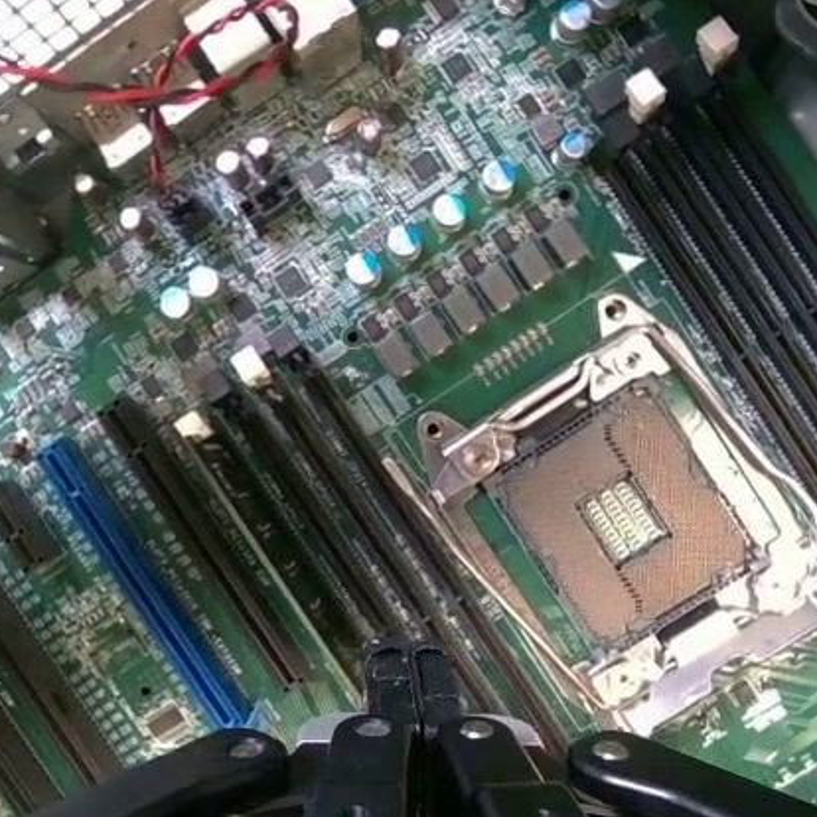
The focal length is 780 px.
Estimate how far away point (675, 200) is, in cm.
19.4
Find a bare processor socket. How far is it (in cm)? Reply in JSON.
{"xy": [634, 519], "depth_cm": 20.4}
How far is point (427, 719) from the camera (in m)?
0.123
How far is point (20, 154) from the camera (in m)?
0.183
